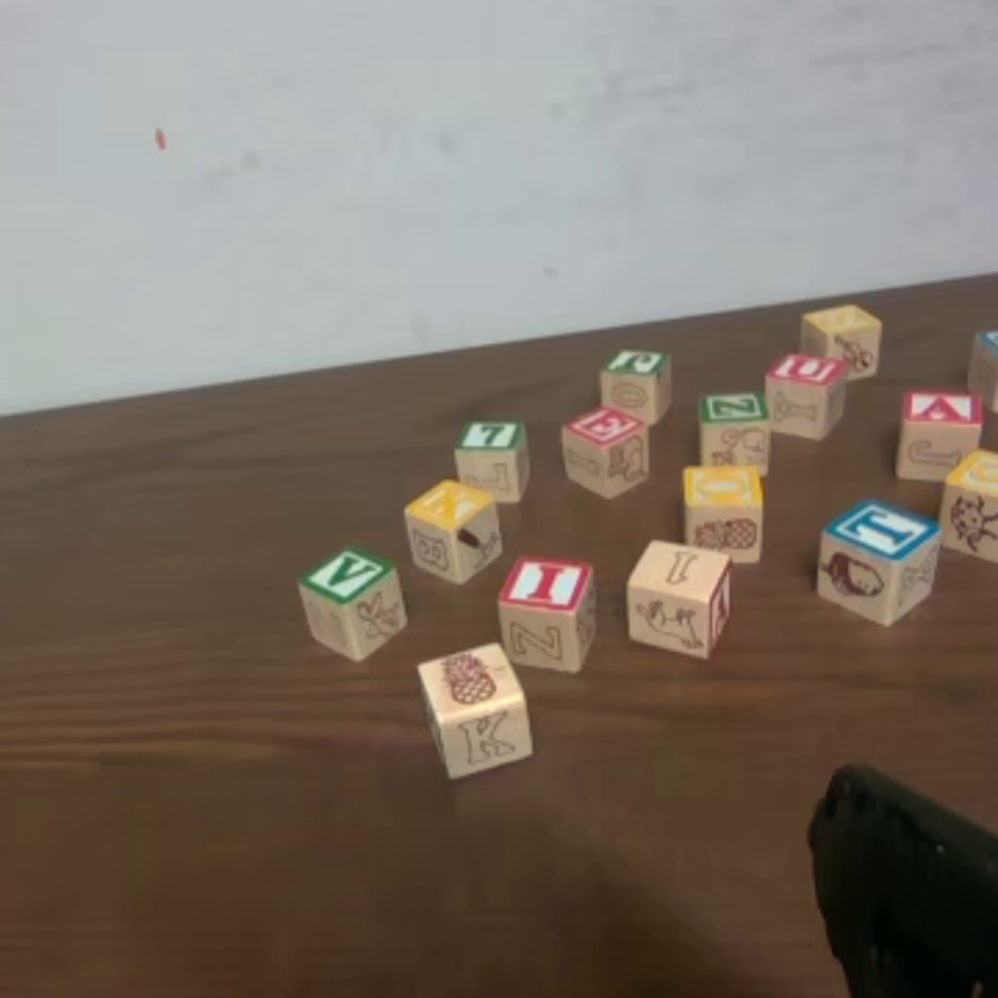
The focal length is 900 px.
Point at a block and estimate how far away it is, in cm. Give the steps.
Position in the image: (880, 539)
Endpoints: (822, 545), (933, 579)
Size in pixels = √((933 - 822)² + (579 - 545)²) = 116 px
Actual size ≈ 4.1 cm
Depth = focal length · actual size / size in pixels = 900 · 4.1 / 116 = 31.8 cm
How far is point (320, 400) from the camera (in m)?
0.588
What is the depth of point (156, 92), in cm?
54.7
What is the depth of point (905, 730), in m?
0.290
